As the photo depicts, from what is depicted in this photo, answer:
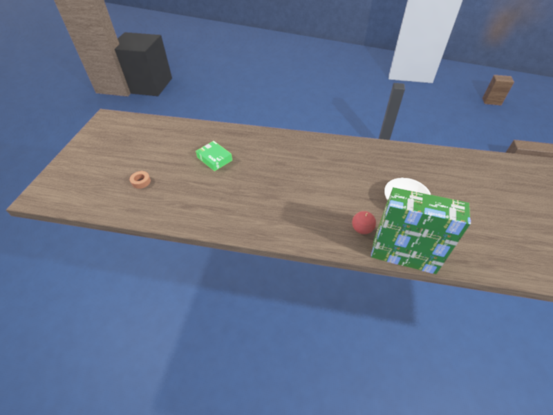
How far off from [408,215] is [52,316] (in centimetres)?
177.2

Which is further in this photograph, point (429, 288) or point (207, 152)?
point (429, 288)

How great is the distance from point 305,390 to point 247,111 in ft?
6.972

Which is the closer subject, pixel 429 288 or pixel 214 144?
pixel 214 144

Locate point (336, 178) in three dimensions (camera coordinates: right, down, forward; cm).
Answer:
(18.4, -9.0, 103.8)

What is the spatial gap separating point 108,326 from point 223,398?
0.669 m

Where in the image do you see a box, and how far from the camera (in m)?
(419, 229), 0.727 m

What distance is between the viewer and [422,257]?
78.9 cm

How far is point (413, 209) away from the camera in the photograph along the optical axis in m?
0.697

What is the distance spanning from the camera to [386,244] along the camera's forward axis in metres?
0.796

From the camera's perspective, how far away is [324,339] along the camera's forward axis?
5.254 ft

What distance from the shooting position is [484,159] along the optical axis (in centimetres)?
108.8

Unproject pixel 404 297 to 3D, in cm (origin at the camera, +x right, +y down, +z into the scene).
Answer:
(65.3, 45.6, 173.7)

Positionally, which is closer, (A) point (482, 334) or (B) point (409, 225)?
(B) point (409, 225)

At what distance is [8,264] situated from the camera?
1886mm

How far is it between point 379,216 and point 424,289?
1.036 meters

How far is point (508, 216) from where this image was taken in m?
0.935

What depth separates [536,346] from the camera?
157.1 cm
